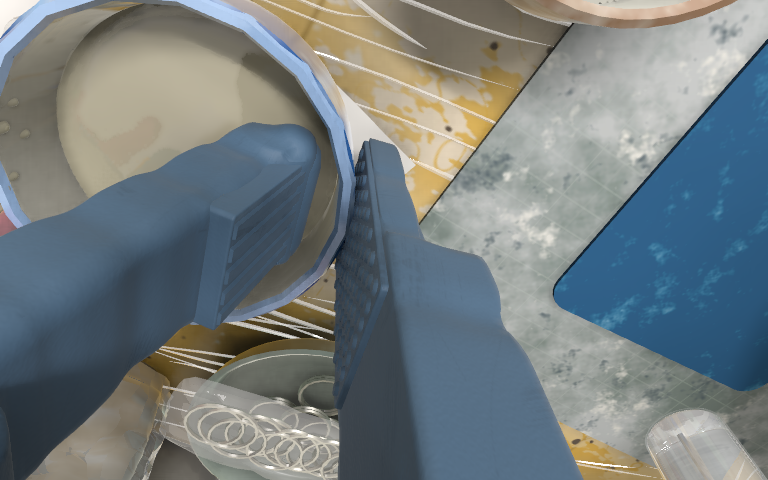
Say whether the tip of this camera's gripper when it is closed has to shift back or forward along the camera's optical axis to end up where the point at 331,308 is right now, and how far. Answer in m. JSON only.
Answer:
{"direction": "forward", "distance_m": 0.058}

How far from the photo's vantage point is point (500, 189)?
17.3cm

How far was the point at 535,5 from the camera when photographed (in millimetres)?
99

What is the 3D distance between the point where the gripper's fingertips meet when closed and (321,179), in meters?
0.008

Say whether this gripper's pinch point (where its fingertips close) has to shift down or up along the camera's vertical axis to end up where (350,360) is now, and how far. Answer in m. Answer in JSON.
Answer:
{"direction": "down", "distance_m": 0.037}

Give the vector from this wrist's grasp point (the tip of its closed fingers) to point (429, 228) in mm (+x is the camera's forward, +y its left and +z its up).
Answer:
(37, -27, -11)

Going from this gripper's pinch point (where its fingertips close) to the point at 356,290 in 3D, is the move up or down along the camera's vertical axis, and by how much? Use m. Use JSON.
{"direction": "down", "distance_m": 0.025}

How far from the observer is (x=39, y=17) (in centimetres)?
9.6

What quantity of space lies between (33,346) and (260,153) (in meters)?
0.06

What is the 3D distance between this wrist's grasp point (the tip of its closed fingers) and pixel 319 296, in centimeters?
6.8

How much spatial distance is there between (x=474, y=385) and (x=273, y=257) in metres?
0.07

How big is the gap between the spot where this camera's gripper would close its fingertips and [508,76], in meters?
0.06

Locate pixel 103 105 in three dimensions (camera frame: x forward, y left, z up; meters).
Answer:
(0.129, 0.073, 0.035)

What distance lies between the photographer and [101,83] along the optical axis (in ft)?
0.41

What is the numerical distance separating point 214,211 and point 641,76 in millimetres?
137

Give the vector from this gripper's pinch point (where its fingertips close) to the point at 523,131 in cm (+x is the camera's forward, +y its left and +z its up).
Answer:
(1.9, -5.7, 2.0)

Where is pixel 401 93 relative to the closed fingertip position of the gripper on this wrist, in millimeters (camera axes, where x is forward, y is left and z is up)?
(14, -16, 31)

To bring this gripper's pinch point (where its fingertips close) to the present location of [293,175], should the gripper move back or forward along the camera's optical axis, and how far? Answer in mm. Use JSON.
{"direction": "back", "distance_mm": 34}

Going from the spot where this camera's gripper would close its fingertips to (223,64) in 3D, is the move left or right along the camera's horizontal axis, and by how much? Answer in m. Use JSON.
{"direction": "left", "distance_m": 0.029}

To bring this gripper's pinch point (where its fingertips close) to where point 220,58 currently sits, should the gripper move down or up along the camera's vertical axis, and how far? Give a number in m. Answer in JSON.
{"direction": "up", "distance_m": 0.030}
